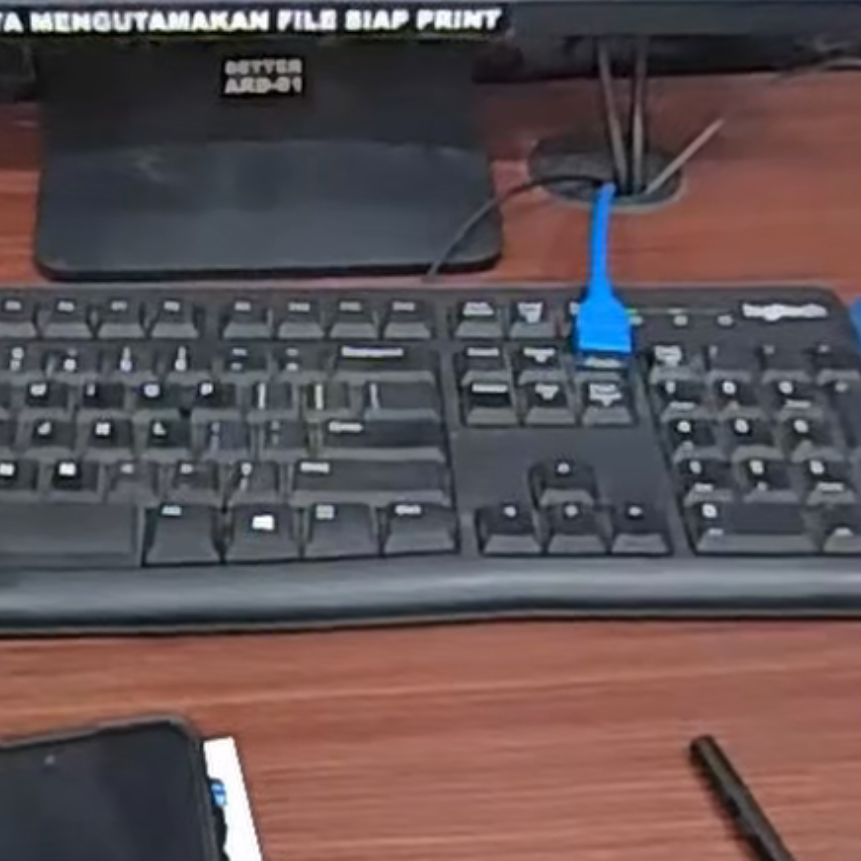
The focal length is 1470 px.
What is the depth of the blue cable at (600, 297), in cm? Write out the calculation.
Endpoints: (603, 182), (603, 357)
Actual span ≈ 6.4 cm
Apparent span = 357 - 182 = 175 px
Distance from the camera = focal length * actual span / apparent span = 1470 * 6.4 / 175 = 53.8 cm
